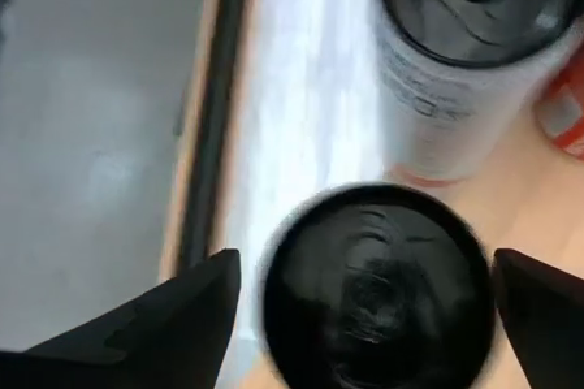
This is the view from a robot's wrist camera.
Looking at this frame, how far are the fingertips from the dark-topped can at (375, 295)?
The gap is 0.015 m.
